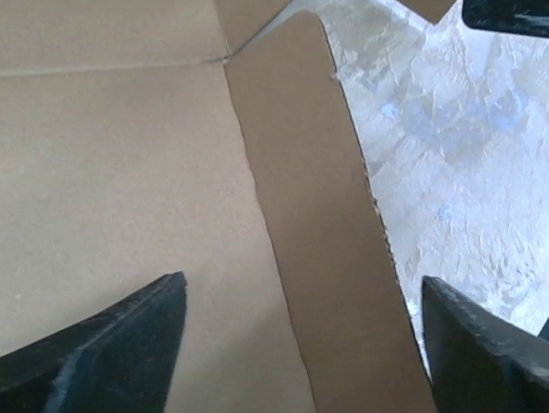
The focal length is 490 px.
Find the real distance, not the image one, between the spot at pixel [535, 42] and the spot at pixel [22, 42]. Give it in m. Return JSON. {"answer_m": 0.256}
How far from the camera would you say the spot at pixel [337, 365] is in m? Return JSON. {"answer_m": 0.163}
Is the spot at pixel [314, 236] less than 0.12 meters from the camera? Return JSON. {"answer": false}
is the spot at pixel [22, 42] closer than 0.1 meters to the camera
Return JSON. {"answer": false}
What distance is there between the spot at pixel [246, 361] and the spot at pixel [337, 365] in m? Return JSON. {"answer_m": 0.033}
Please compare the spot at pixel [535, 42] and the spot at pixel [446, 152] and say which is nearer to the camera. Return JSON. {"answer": "spot at pixel [446, 152]"}
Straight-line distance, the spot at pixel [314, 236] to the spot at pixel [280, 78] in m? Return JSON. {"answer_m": 0.058}
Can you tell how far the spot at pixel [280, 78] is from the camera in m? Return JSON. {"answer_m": 0.176}
